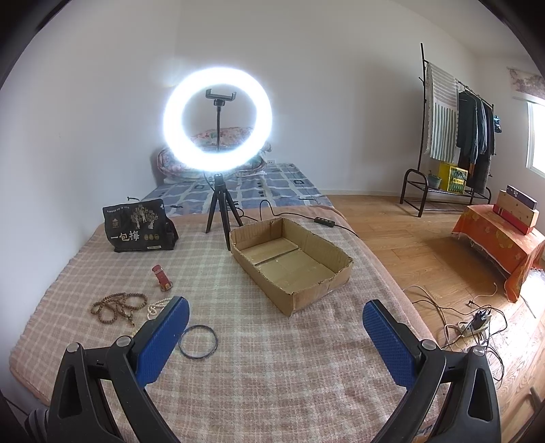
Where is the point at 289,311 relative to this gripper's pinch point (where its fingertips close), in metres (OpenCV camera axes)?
(0.026, 0.094, 0.220)

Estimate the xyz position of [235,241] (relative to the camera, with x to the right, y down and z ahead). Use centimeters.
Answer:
(-9.9, 1.2, 53.0)

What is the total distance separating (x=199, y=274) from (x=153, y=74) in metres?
1.442

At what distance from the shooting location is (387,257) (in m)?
1.075

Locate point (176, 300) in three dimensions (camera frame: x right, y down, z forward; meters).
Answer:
(-0.050, 0.033, 0.097)

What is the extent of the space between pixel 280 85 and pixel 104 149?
143.6 centimetres

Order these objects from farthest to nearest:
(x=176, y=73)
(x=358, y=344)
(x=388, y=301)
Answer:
1. (x=176, y=73)
2. (x=388, y=301)
3. (x=358, y=344)

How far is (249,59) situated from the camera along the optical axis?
1281 millimetres

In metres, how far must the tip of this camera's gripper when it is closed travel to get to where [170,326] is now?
0.068

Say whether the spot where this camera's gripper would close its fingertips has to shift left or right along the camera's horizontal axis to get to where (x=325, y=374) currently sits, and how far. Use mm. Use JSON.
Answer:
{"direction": "right", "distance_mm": 76}

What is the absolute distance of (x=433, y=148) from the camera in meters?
1.375

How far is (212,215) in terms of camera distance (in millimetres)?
622

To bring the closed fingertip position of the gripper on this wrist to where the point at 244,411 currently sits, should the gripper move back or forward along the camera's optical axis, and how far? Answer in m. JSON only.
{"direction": "forward", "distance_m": 0.080}

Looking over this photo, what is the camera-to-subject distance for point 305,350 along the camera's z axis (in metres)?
0.300

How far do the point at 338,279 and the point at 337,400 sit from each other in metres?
0.223

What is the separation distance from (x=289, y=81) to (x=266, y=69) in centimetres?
22.5

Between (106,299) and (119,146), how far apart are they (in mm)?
827

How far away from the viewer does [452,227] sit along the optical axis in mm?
1382

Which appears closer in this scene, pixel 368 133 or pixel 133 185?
pixel 133 185

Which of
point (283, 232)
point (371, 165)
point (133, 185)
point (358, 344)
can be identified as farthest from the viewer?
point (371, 165)

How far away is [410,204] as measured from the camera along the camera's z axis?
1695 millimetres

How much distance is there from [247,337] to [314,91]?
1882 millimetres

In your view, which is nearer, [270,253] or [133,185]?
[270,253]

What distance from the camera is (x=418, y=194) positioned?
195.1cm

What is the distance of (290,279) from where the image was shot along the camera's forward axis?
443mm

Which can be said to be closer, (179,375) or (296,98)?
(179,375)

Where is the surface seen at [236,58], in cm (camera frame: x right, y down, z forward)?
(-31.3, -149.0, 126.0)
